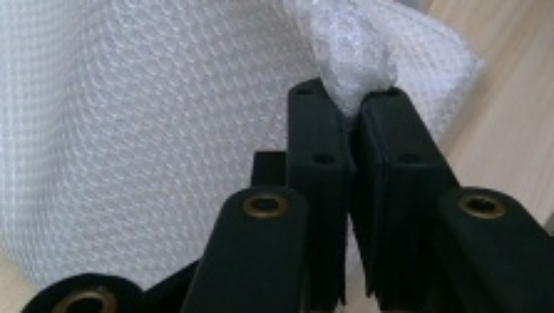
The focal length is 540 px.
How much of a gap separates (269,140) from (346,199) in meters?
0.058

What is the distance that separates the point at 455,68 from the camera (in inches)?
8.06

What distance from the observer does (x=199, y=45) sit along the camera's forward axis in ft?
0.471

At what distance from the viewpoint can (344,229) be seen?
0.286ft

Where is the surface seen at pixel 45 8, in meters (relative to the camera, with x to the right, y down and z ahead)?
(-0.080, -0.052, 0.189)

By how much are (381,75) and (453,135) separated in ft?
0.371

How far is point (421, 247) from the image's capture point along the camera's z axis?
0.084 metres

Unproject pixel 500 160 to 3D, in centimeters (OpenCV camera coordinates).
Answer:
(8.6, 0.1, 20.4)

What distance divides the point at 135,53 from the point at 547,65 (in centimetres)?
16.5

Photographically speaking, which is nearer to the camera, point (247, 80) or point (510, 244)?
point (510, 244)

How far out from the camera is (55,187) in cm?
18.3

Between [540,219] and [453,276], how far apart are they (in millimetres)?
145

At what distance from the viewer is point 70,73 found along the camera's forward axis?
17.5 centimetres

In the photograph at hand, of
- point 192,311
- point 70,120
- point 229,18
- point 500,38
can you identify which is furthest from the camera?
point 500,38

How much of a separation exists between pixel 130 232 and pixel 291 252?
0.390ft

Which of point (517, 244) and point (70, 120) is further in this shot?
point (70, 120)

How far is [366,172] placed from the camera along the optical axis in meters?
0.092

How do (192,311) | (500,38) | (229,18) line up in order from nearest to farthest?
(192,311) → (229,18) → (500,38)

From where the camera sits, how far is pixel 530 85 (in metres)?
0.214

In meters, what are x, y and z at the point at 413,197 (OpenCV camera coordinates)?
(0.021, 0.006, 0.082)

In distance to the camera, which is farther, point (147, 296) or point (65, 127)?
point (65, 127)

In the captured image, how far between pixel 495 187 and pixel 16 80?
0.588 feet

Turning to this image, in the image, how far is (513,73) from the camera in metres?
0.216
